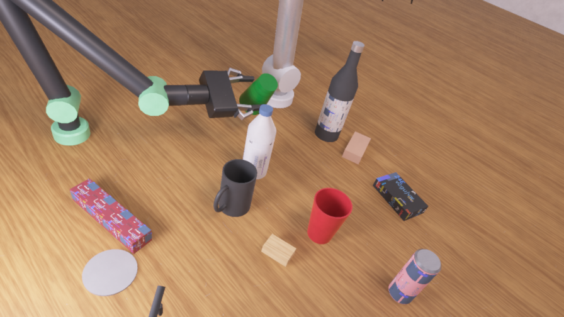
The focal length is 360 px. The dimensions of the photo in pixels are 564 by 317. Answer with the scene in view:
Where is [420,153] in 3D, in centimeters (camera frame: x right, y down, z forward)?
(43.6, -1.7, 115.0)

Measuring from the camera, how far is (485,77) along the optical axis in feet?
5.496

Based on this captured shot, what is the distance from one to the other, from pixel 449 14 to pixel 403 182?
1.737 m

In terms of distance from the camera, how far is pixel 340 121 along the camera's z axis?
1053mm

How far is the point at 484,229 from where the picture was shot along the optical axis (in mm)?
960

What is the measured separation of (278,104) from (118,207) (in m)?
0.593

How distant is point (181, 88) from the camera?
83.3 centimetres

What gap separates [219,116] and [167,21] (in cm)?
79.8

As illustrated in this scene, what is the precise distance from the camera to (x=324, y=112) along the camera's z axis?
41.31 inches

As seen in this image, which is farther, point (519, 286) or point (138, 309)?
point (519, 286)

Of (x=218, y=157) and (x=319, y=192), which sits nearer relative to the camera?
(x=319, y=192)

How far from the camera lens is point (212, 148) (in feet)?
3.224

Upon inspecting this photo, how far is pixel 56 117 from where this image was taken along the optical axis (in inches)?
32.92

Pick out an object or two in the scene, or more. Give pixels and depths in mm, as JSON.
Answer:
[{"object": "box", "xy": [400, 196], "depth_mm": 943}, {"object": "block", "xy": [278, 250], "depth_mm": 766}, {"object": "coaster", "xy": [109, 272], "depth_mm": 681}, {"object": "mug", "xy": [235, 192], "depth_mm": 775}]

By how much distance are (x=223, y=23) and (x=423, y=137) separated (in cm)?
94.3

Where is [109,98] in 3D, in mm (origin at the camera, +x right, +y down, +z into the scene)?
(-497, -174, 1052)

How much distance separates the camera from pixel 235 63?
133.2 centimetres
